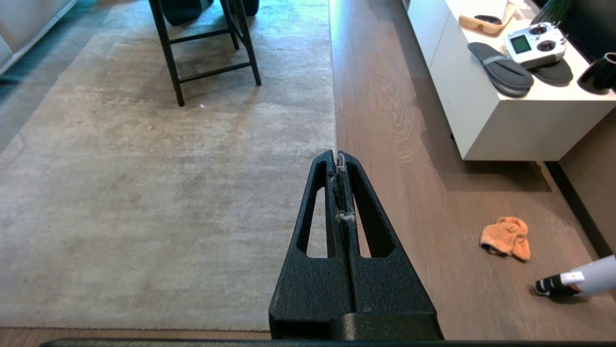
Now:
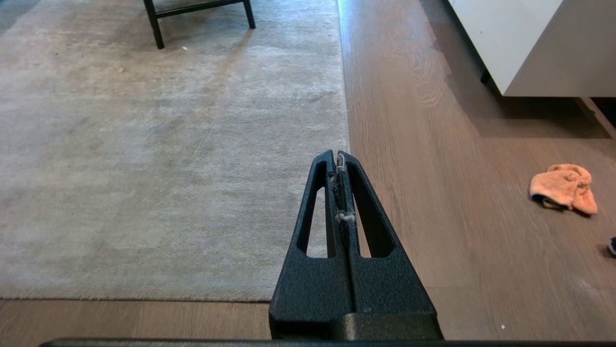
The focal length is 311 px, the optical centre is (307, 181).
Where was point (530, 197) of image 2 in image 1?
[480, 245]
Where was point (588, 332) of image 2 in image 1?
out of view
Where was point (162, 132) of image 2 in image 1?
[188, 187]
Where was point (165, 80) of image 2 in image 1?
[187, 137]
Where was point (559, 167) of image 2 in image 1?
[504, 220]
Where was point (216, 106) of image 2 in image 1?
[230, 163]
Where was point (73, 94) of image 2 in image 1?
[112, 151]
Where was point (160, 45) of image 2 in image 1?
[181, 103]
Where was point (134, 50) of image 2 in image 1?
[159, 108]
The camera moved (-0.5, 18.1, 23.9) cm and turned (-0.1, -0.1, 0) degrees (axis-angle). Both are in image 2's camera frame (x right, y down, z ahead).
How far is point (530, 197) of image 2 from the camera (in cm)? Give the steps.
Same point in image 1: (480, 245)
Lens distortion: small
Corrected for the turn = (480, 245) rotated by (0.1, 0.1, 0) degrees = (481, 244)
Parallax in x = 481 - 530 = -49 px
Pixels from centre = 481 - 307 = 174 px
Depth = (focal length × move right - pixels from centre × move ahead) / parallax = (311 × (-0.5) - 174 × 23.9) / (-49) = (-155.5 - 4158.6) / (-49) = -4314.1 / (-49) = 88.0 cm
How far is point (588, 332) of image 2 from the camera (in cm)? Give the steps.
Same point in image 1: out of view, so can't triangulate
Depth ≈ 66.2 cm
